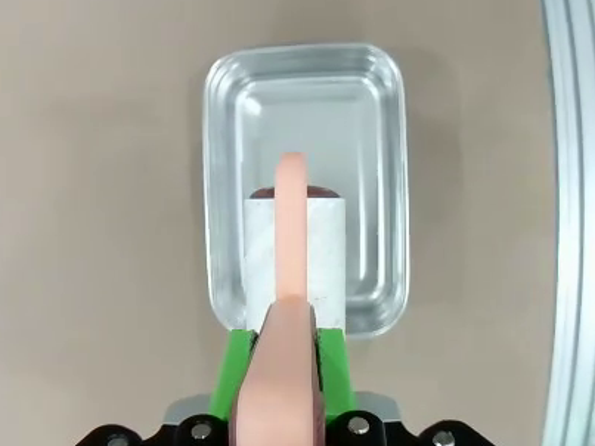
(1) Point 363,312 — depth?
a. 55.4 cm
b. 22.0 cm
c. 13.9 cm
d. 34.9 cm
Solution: d. 34.9 cm
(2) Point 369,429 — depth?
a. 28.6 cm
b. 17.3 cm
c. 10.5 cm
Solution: c. 10.5 cm
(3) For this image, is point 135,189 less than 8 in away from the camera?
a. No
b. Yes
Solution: a. No
